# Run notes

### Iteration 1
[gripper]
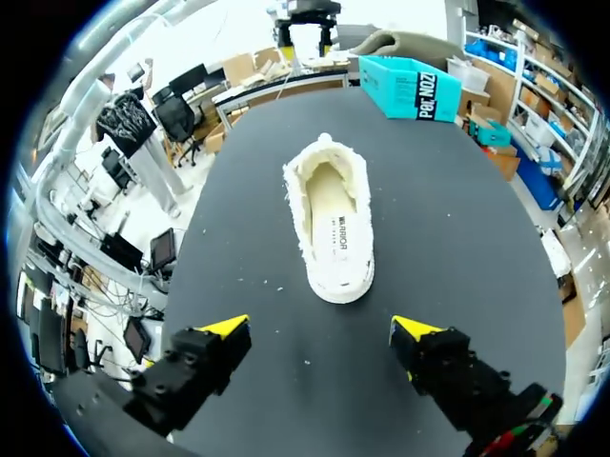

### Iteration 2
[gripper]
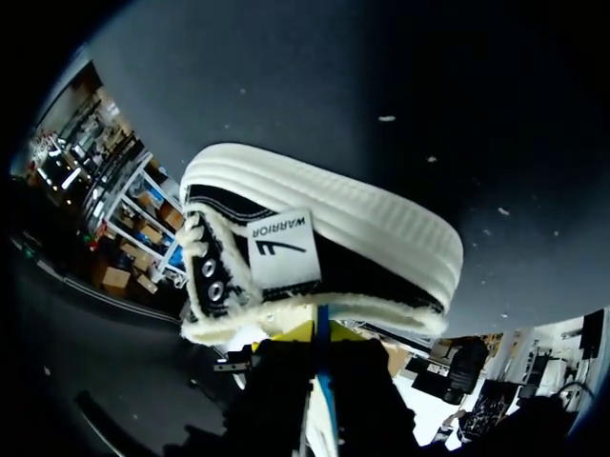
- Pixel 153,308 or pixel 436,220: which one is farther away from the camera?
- pixel 153,308
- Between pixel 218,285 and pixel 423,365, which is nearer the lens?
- pixel 218,285
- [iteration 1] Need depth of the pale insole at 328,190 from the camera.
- ~25.9cm
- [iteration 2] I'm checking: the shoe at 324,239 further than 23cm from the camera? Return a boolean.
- false
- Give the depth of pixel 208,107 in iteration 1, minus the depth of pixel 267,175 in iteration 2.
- 182.4cm
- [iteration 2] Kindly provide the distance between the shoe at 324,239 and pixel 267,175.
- ~5.2cm
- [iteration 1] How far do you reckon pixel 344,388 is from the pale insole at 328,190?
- ~24.2cm
